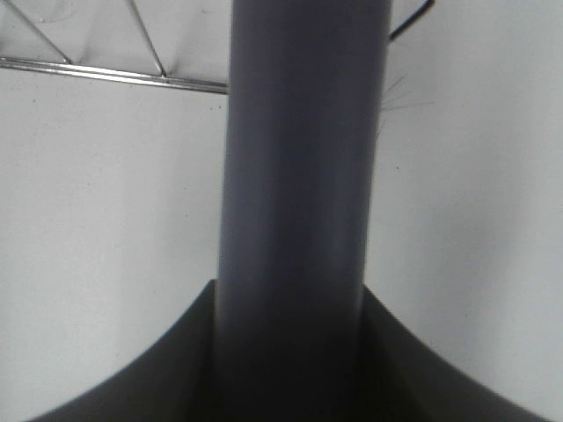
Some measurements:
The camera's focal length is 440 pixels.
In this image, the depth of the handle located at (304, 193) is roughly 3.3 inches.
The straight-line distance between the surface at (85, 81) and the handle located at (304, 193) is 6.8 inches.
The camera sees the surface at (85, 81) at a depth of 8.4 inches.
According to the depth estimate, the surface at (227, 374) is 3.4 inches from the camera.
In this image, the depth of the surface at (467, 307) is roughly 9.7 inches.
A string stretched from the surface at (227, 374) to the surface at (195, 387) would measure 0.6 inches.
